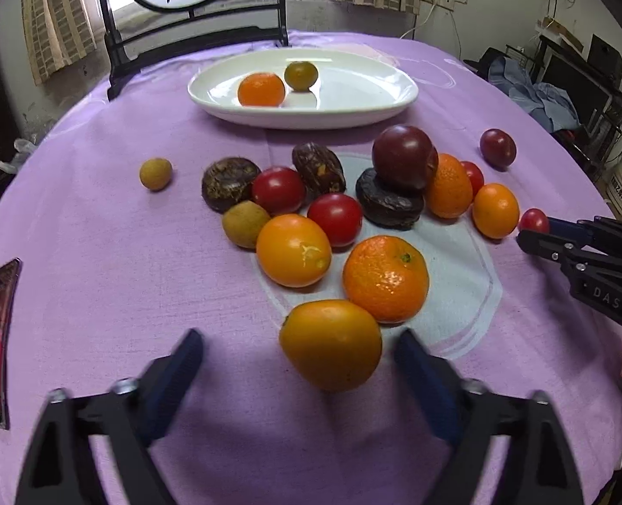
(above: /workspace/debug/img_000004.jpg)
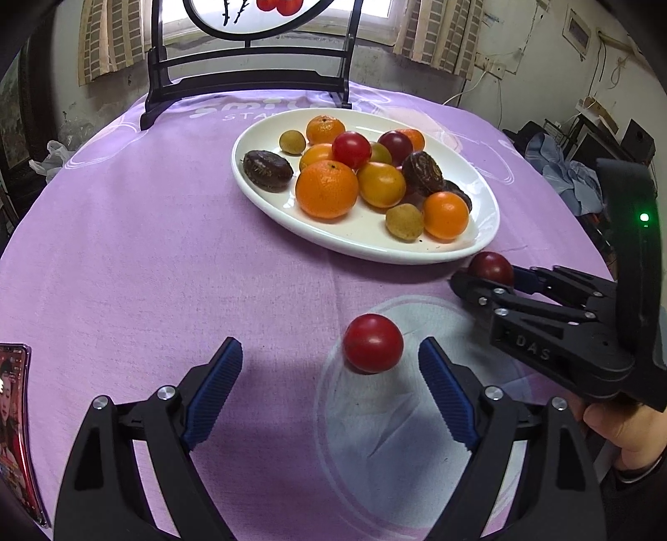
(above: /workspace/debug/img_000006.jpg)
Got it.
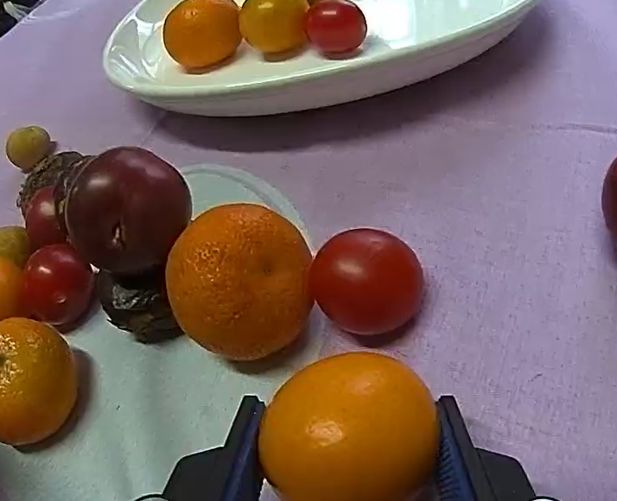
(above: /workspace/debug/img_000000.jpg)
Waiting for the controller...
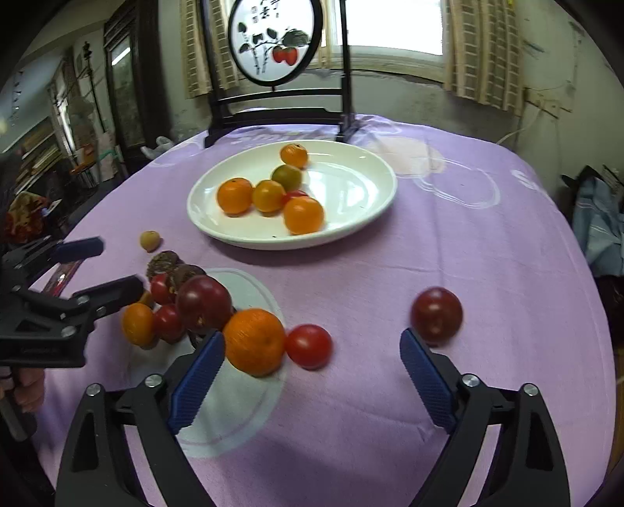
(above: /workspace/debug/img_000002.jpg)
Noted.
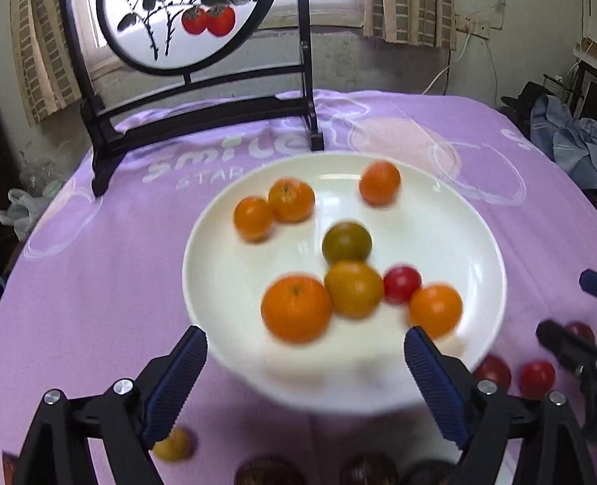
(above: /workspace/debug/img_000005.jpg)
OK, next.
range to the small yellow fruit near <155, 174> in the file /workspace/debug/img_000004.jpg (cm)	16.8
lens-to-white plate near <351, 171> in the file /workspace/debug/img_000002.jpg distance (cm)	32.0
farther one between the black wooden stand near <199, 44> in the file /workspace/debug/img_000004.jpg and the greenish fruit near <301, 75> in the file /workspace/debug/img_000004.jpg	black wooden stand
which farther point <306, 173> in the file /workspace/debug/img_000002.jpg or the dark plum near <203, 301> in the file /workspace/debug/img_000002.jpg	point <306, 173> in the file /workspace/debug/img_000002.jpg
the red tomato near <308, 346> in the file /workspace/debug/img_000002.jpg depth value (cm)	14.3
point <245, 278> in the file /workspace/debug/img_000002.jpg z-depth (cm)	21.5
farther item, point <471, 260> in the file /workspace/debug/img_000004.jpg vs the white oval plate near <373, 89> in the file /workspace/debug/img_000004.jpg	white oval plate near <373, 89> in the file /workspace/debug/img_000004.jpg
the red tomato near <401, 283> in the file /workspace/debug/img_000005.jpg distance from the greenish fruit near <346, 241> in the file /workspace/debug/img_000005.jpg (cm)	4.9
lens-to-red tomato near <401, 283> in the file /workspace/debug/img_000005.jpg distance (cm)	18.0
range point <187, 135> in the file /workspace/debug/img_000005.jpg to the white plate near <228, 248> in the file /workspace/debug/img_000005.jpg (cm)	25.9
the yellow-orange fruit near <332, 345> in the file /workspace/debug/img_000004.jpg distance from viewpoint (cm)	9.0
